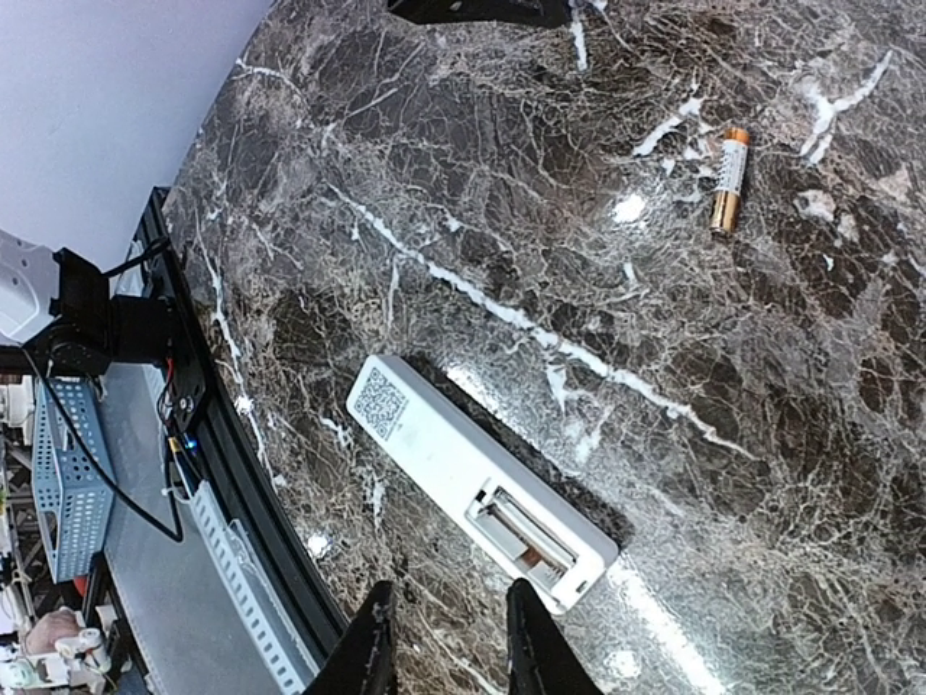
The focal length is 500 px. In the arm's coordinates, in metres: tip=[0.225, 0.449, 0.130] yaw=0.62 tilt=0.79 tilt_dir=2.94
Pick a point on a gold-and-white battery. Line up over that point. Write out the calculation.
Gold-and-white battery: at (725, 209)
Going straight down, the gripper lands at: (614, 498)
Offset right in the picture ≈ 0.053 m
Offset up in the picture ≈ 0.110 m
Picture right, in the arm's axes = (cos(yaw), sin(yaw)) = (cos(0.62), sin(0.62)) = (0.814, 0.581)
Picture up, in the arm's axes = (-sin(yaw), cos(yaw)) = (-0.581, 0.814)
Move = offset right × picture right + offset up × picture up = 0.053 × (0.814, 0.581) + 0.110 × (-0.581, 0.814) = (-0.021, 0.120) m
New position = tip + move = (0.225, 0.449) + (-0.021, 0.120) = (0.204, 0.569) m
Length of the move = √((-0.021)² + 0.120²) = 0.122 m
Lined up before moving (within 0.02 m)? 0.122 ≥ 0.02, so no
